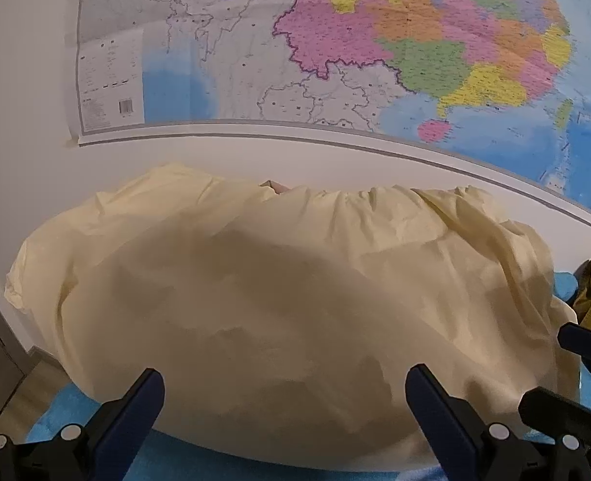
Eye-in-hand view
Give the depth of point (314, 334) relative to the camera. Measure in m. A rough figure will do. 0.14
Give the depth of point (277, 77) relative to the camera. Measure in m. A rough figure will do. 0.30
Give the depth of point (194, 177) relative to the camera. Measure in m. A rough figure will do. 0.33
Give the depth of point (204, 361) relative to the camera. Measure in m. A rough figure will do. 0.13
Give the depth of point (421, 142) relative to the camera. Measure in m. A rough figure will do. 0.30
